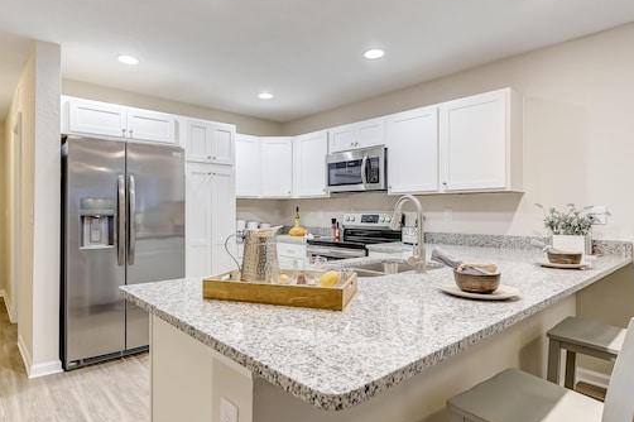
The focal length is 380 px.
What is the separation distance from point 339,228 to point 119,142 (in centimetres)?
259

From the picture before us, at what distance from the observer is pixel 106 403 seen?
2410mm

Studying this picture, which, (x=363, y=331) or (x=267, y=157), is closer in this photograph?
(x=363, y=331)

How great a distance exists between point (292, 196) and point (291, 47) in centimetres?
219

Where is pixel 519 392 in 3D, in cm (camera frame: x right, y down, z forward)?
(64, 57, 124)

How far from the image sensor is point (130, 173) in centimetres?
319

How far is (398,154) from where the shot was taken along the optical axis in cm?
376

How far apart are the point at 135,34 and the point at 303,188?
2.54 m

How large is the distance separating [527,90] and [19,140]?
15.1 feet

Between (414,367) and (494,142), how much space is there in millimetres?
2771

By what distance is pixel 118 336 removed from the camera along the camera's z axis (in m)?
3.12

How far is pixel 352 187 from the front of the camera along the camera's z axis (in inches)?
162

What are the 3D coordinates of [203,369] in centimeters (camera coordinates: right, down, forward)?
(-34, 47, 114)

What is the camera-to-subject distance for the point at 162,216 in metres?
3.38

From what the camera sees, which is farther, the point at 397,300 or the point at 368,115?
the point at 368,115

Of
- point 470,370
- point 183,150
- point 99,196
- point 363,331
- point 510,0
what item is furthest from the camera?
point 183,150

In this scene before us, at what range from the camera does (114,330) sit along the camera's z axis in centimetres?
310

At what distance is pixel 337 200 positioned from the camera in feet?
15.9

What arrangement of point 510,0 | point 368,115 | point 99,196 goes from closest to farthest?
point 510,0, point 99,196, point 368,115

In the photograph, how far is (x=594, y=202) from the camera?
2874 millimetres

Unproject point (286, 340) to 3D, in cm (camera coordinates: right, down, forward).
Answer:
(-7, 29, 85)

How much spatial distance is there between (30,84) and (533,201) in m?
4.17

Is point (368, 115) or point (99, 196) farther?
point (368, 115)
